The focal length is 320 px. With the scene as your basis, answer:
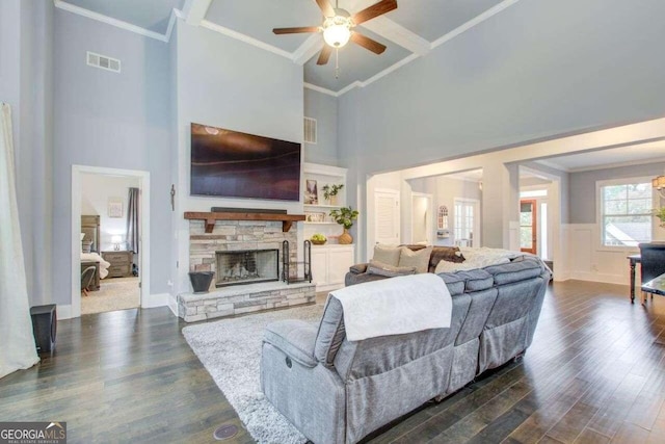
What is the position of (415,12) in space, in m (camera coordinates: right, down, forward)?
(1.10, -2.78, 4.27)

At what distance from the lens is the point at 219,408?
7.29 ft

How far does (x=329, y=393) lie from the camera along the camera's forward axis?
5.46 feet

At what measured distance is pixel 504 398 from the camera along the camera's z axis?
7.70 feet

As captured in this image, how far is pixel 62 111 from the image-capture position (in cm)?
432

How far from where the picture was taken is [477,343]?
2.46 meters

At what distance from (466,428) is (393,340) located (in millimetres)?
831

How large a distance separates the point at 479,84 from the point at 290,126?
2980 millimetres

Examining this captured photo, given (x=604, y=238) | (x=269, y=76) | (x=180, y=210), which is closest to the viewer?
(x=180, y=210)

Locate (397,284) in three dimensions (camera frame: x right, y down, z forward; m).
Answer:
(0.37, 0.36, 1.84)

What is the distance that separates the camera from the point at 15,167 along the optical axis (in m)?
3.09

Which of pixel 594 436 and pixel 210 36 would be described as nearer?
pixel 594 436

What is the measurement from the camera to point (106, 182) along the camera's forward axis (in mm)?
8234

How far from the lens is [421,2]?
407cm

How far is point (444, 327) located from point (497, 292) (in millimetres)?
747

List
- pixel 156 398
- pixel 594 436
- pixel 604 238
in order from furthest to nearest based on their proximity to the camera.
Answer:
pixel 604 238 > pixel 156 398 > pixel 594 436

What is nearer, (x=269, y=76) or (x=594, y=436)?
(x=594, y=436)

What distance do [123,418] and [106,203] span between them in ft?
25.4

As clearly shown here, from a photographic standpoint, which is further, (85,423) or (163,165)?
(163,165)

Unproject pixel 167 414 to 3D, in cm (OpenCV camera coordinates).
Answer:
(-111, 129, 215)

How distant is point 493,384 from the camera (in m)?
2.56

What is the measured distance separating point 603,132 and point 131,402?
632 cm

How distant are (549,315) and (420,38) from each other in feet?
14.6
